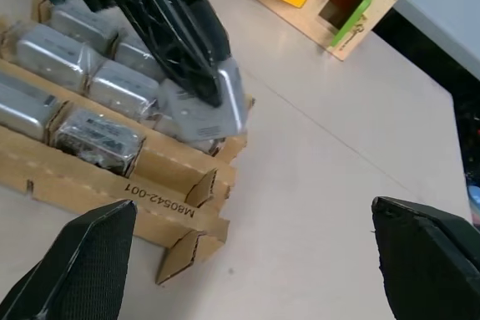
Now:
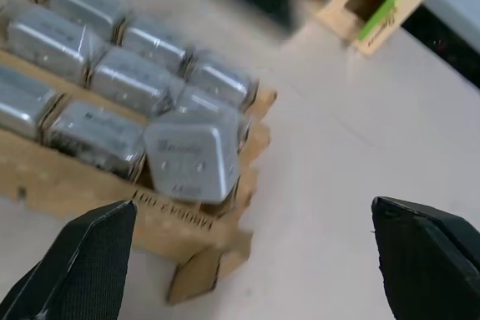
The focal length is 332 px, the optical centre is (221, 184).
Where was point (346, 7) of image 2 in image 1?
[319, 15]
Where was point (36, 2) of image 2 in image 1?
[39, 21]
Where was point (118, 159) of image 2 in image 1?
[115, 158]
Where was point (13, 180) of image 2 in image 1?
[23, 174]
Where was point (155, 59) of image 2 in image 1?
[144, 71]
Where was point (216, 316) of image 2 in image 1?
[198, 292]
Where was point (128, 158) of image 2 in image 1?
[123, 157]
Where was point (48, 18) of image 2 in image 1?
[51, 35]
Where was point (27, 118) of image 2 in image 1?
[36, 122]
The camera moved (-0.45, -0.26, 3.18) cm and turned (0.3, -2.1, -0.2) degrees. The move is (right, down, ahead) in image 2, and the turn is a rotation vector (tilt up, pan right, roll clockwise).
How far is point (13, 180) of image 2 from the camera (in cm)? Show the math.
In image 1: (23, 174)
Lens distortion: small
Without the rotation = (23, 174) rotated by (-0.3, 2.1, 0.2) degrees = (39, 175)
Disparity in x = 39 - 13 = 26 px
Pixels from centre = 39 - 221 = -182 px
Depth = (focal length * move right - pixels from centre * move ahead) / disparity = (332 * (-0.45) - (-182) * 3.18) / 26 = (-149.4 - (-578.76)) / 26 = 429.36 / 26 = 16.5 cm
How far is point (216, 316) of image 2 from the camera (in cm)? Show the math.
In image 1: (198, 292)
Lens distortion: small
Without the rotation = (198, 292) rotated by (-0.3, 2.1, 0.2) degrees = (210, 294)
Disparity in y = 294 - 316 = -22 px
Pixels from centre = 294 - 184 = 110 px
Depth = (focal length * move down - pixels from centre * move ahead) / disparity = (332 * (-0.26) - 110 * 3.18) / (-22) = (-86.32 - 349.8) / (-22) = -436.12 / (-22) = 19.8 cm
